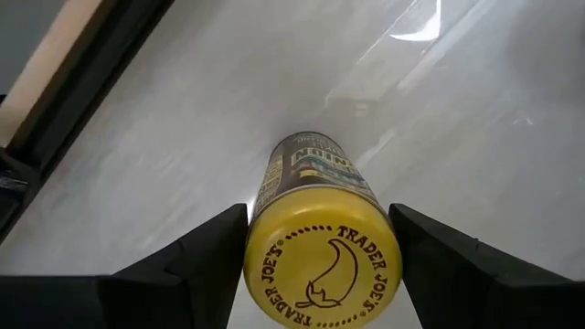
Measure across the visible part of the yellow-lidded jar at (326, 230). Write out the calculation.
True size ≈ 4.2 cm
Opposite edges: (249, 230), (393, 230)
Apparent size = 393 − 249 = 144 px
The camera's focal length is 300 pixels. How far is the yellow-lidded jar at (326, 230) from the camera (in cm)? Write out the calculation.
Distance = focal length × true size / apparent size = 300 × 4.2 / 144 = 8.8 cm
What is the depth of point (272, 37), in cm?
16.6
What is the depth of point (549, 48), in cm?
16.7
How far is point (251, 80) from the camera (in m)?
0.17
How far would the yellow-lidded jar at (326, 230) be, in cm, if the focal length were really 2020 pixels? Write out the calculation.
Distance = focal length × true size / apparent size = 2020 × 4.2 / 144 = 58.9 cm
